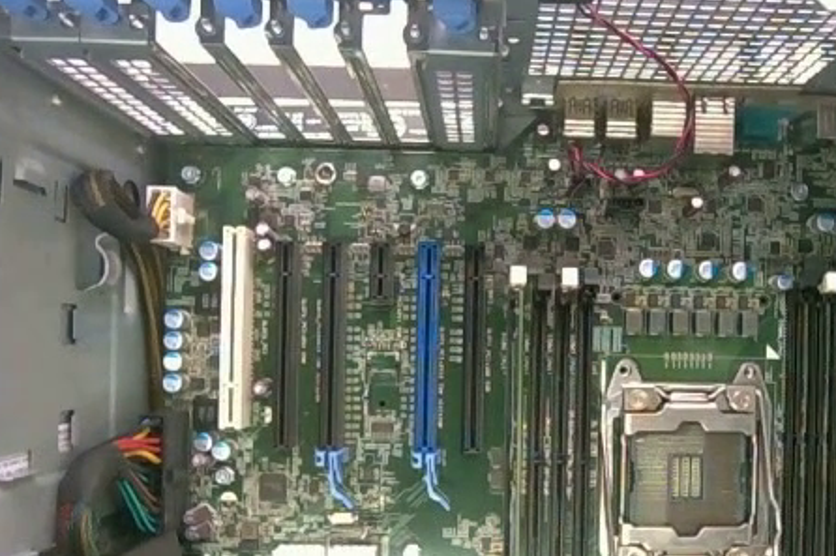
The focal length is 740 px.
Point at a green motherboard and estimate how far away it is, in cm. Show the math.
Location: (347, 530)
Endpoints: (197, 440), (784, 424)
Apparent size = √((784 − 197)² + (440 − 424)²) = 587 px
Physical size ≈ 26.2 cm
Distance = focal length × physical size ÷ apparent size = 740 × 26.2 ÷ 587 = 33.0 cm
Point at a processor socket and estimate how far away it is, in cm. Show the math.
Location: (685, 446)
Endpoints: (600, 475), (771, 475)
Apparent size = 771 − 600 = 171 px
Physical size ≈ 7.8 cm
Distance = focal length × physical size ÷ apparent size = 740 × 7.8 ÷ 171 = 33.8 cm
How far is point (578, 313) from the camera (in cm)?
33.1
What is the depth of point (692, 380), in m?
0.334
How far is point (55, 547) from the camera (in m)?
0.256
